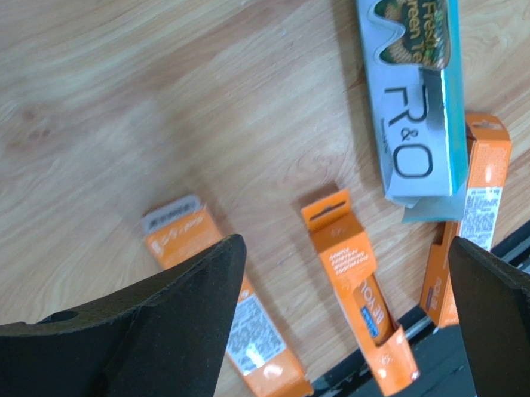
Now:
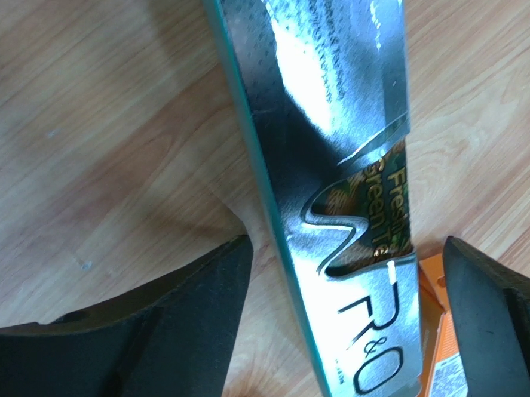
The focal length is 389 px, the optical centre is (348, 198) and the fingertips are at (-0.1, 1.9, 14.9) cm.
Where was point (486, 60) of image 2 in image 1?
out of view
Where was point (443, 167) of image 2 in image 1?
[481, 52]
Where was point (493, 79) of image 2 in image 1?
out of view
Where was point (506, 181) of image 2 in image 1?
[527, 84]
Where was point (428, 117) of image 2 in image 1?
[473, 11]
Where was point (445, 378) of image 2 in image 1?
[474, 210]
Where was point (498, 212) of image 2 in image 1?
[521, 109]
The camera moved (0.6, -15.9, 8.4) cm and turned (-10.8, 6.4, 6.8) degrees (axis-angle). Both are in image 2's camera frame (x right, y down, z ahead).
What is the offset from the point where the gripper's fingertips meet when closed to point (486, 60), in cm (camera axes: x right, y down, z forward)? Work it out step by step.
Same point in image 1: out of view, so can't triangulate
Estimated depth ≈ 17.5 cm
Right of the camera = (x - centre x) · depth / focal length = (486 - 348) · 17.5 / 389 = 6.2 cm
Down from the camera = (y - centre y) · depth / focal length = (60 - 198) · 17.5 / 389 = -6.2 cm
Offset = (right, down, depth) - fingertips = (6.2, -6.2, 17.5) - (-0.1, 1.9, 14.9) = (6.3, -8.1, 2.6) cm
Between the fingers? no
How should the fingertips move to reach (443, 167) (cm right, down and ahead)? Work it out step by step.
Same point in image 1: (481, 52)
Lens distortion: small
With the camera's turn undone = (481, 52) rotated by (10.8, -6.4, -6.8) degrees = (421, -47)
Parallax in y = -47 - 167 = -214 px
Pixels from centre = -47 - 198 = -245 px
Depth = (focal length · move down - pixels from centre · move ahead) / parallax = (389 · (-15.9) - (-245) · 8.4) / (-214) = (-6185.1 - (-2058)) / (-214) = -4127.1 / (-214) = 19.3 cm
Right of the camera = (x - centre x) · depth / focal length = (443 - 348) · 19.3 / 389 = 4.7 cm
Down from the camera = (y - centre y) · depth / focal length = (167 - 198) · 19.3 / 389 = -1.5 cm
Offset = (right, down, depth) - fingertips = (4.7, -1.5, 19.3) - (-0.1, 1.9, 14.9) = (4.8, -3.4, 4.4) cm
Between the fingers? no
